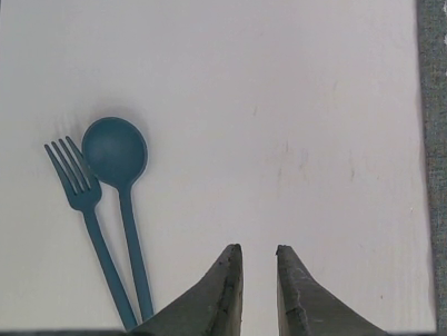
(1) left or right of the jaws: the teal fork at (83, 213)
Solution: For the teal fork at (83, 213), it's left.
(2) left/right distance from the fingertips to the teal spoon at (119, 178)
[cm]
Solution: It's 9.2 cm left.
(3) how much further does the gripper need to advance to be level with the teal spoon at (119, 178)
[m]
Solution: 0.112 m or so.
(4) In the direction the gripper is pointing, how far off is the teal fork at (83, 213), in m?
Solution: Approximately 0.098 m.
